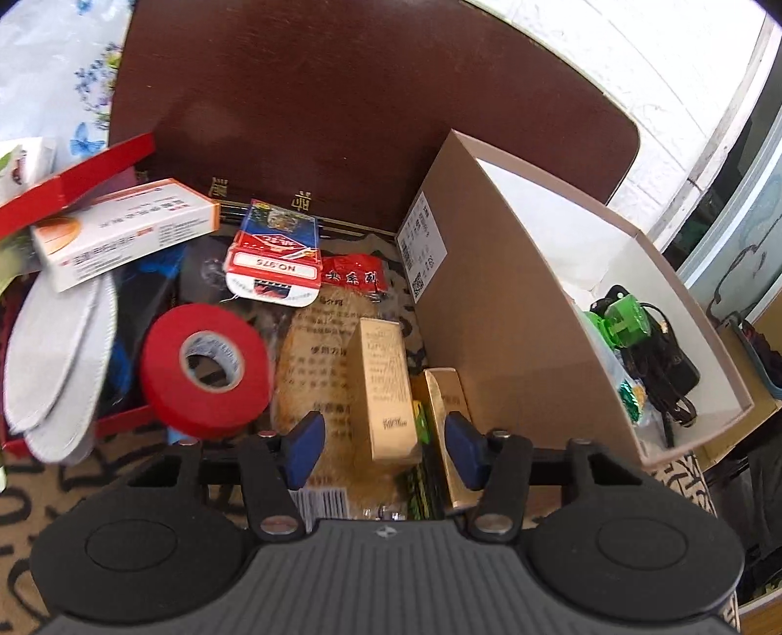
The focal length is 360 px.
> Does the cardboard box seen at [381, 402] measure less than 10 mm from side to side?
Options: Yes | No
No
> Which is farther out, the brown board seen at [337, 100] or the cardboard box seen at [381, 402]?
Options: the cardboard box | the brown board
the brown board
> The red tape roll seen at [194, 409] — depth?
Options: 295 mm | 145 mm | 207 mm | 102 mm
145 mm
